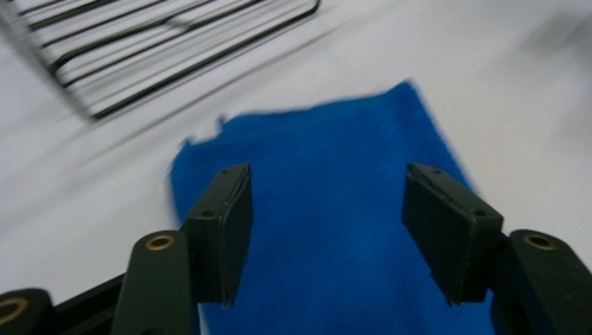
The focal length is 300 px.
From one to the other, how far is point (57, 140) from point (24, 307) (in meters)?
0.172

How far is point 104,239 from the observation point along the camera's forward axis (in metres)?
0.161

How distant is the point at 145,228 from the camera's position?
0.543 feet

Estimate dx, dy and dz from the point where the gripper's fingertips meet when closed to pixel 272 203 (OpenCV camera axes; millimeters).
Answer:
(-23, 12, 56)

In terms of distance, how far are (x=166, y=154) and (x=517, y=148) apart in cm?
23.7

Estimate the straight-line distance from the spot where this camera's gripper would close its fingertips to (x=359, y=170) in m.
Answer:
0.075

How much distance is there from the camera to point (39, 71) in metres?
0.209

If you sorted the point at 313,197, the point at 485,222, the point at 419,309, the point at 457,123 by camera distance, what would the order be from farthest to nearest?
the point at 457,123 > the point at 313,197 > the point at 419,309 > the point at 485,222

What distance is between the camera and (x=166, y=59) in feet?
0.733

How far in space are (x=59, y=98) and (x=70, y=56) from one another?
0.039m

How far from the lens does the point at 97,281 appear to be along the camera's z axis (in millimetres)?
151

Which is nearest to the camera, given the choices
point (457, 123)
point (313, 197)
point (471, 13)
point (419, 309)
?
point (419, 309)

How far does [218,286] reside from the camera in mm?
72

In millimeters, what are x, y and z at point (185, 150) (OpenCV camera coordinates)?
(-67, -11, 183)

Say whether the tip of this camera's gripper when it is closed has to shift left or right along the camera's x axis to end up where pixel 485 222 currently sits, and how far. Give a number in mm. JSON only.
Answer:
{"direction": "right", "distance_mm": 33}

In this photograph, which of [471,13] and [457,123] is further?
[471,13]

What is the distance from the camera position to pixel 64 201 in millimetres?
168

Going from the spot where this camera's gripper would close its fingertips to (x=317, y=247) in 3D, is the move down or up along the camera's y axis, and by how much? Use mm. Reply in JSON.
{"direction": "down", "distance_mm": 35}

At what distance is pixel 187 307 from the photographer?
0.164 ft

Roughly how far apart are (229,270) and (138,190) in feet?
0.408

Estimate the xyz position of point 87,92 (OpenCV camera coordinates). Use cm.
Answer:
(-14.2, -5.1, 20.4)

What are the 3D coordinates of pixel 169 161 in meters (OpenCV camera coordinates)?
(-0.078, -0.004, 0.185)

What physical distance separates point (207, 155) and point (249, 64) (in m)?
0.087

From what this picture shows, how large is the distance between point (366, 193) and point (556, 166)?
5.59 inches

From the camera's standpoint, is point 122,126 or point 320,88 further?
point 320,88

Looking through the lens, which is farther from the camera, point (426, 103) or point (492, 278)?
point (426, 103)

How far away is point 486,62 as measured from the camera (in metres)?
0.251
